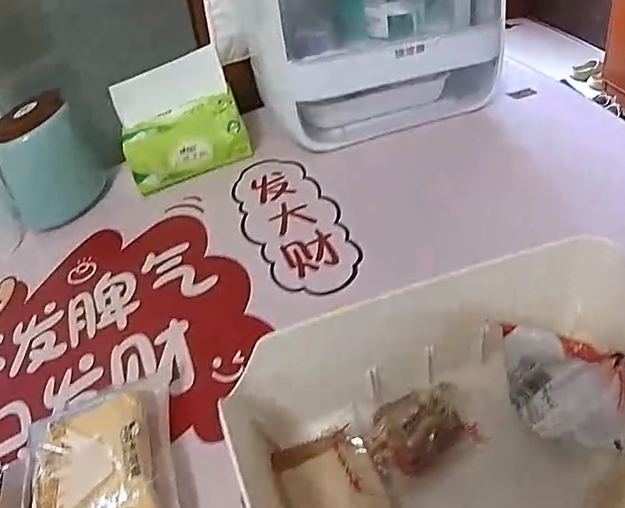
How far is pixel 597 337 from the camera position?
12.58 inches

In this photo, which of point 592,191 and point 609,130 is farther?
point 609,130

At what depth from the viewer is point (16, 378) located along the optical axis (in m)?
0.43

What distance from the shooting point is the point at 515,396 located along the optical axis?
29.1cm

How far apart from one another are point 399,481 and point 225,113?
42.1 centimetres

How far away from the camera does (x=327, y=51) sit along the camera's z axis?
0.49m

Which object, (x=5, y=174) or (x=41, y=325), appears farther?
(x=5, y=174)

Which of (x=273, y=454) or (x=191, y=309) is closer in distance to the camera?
(x=273, y=454)

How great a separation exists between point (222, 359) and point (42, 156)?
0.33 metres

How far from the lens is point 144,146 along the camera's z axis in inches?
21.71

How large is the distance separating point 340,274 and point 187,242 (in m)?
0.16

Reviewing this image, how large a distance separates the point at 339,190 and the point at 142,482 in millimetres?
320

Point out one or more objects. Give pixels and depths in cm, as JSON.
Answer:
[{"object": "white-and-red bag", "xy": [564, 391], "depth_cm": 26.1}, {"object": "green tissue pack", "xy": [185, 134], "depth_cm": 55.9}, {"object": "yellow cake pack", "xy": [101, 480], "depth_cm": 29.8}, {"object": "white bin", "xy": [424, 289], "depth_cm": 28.9}, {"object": "teal canister", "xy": [48, 161], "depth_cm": 53.8}]

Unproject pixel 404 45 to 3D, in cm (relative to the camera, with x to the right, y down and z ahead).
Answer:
(7.8, -20.6, 50.0)

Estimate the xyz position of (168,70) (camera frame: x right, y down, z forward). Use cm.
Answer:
(-16.6, -21.1, 57.6)

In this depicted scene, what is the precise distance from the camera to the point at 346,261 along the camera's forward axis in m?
0.44

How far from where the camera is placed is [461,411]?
1.036 ft

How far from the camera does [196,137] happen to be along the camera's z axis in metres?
0.56
